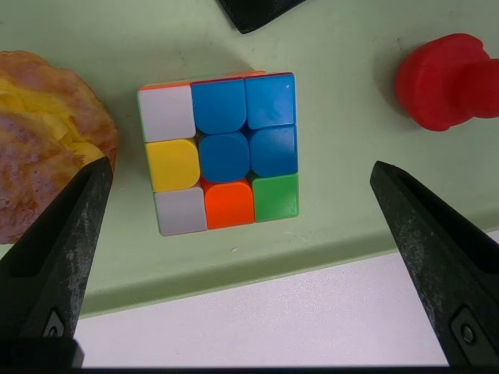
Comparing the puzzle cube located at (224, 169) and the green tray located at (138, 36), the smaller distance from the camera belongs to the puzzle cube.
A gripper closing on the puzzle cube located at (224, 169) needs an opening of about 55 millimeters.
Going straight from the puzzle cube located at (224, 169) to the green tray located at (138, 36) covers 82 millimeters.
